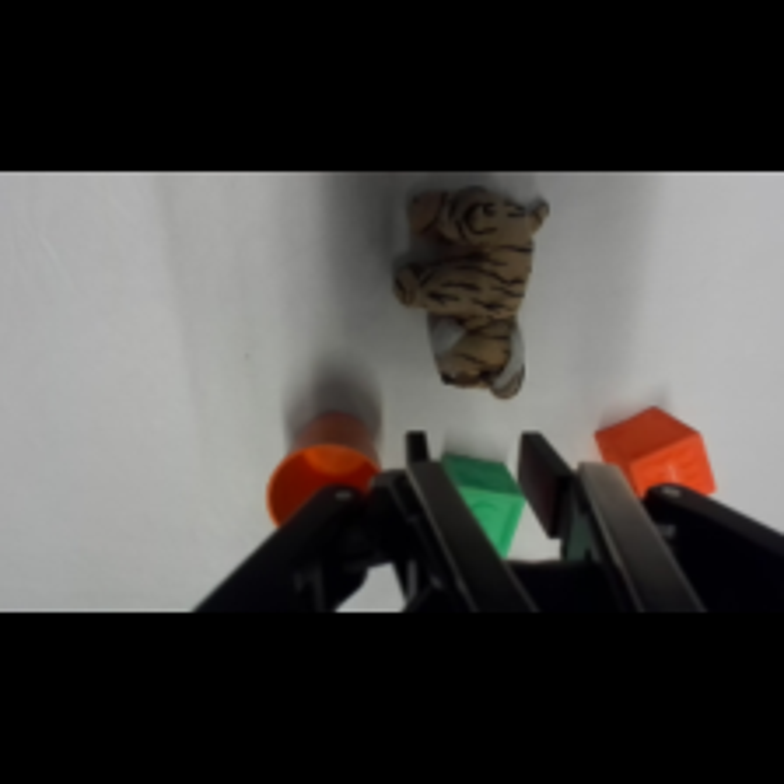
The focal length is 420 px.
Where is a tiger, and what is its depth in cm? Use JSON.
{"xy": [470, 288], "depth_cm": 26.7}
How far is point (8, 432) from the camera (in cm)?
33.1
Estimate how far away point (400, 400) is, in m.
0.34
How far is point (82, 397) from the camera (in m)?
0.33
